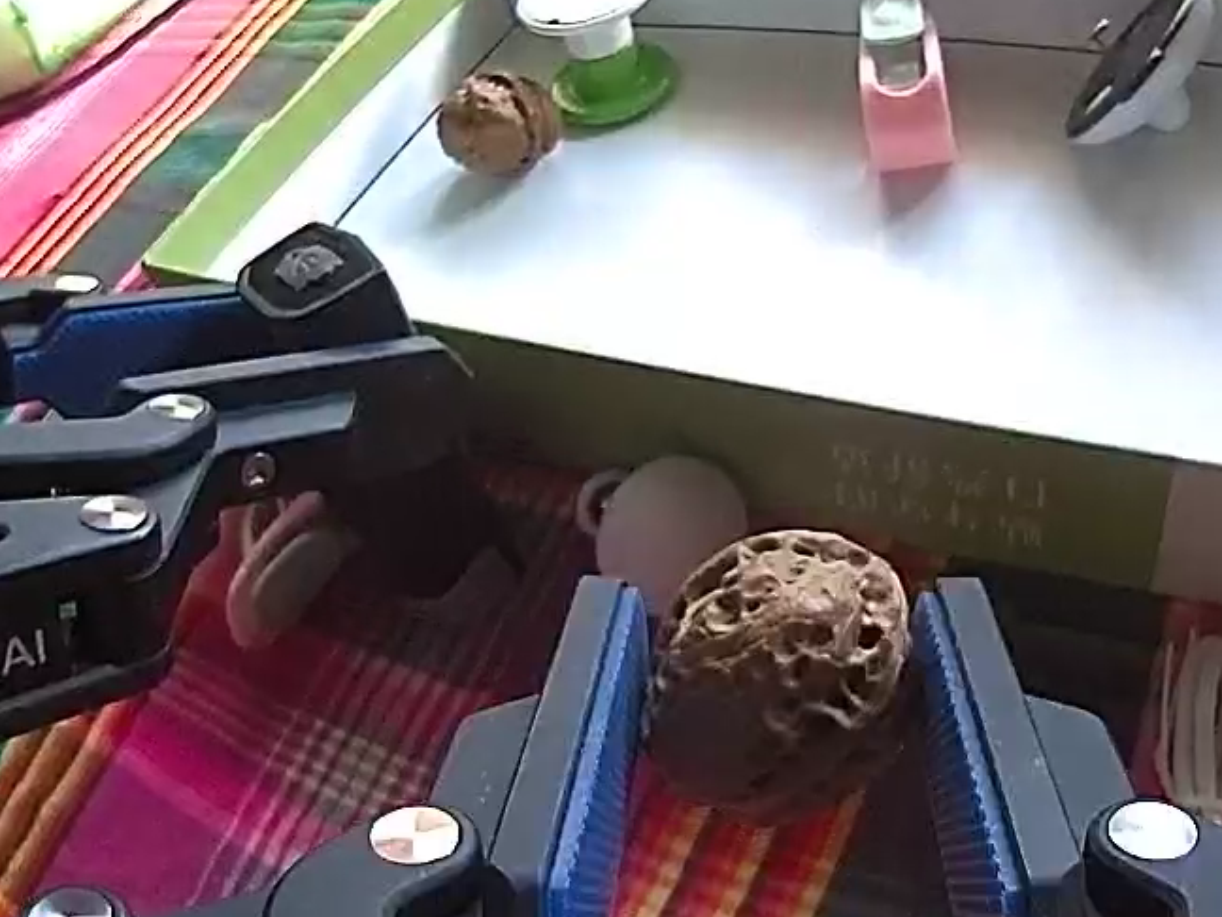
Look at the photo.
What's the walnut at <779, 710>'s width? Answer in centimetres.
Approximately 2.4 cm
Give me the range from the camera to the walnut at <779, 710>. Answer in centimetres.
Approximately 10.4 cm
